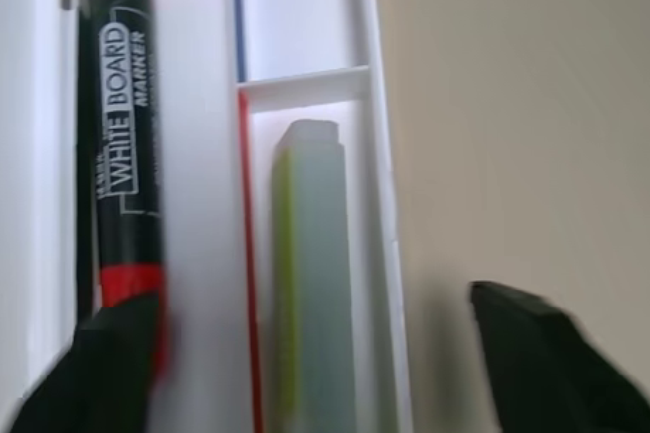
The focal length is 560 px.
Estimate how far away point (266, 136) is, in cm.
15.7
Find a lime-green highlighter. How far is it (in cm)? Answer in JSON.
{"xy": [315, 422], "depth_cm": 13.2}
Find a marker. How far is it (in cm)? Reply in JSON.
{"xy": [128, 207], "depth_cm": 14.8}
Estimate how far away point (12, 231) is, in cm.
14.6
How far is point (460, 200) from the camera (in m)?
0.151
